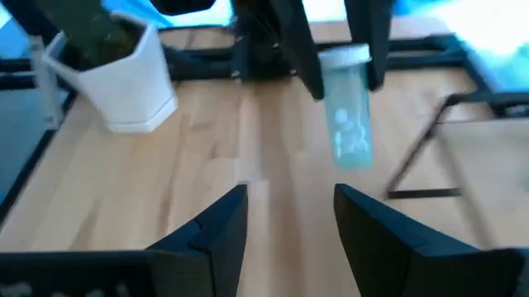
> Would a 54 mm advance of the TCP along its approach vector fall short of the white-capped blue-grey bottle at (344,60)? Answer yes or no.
No.
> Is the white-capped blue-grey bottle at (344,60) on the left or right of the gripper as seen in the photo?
right
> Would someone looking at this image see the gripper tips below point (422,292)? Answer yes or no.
No.
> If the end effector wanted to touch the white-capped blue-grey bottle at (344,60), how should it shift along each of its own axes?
21 mm right, then 51 mm up, then 23 mm forward.
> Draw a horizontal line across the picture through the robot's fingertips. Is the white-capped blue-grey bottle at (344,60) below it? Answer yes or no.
No.
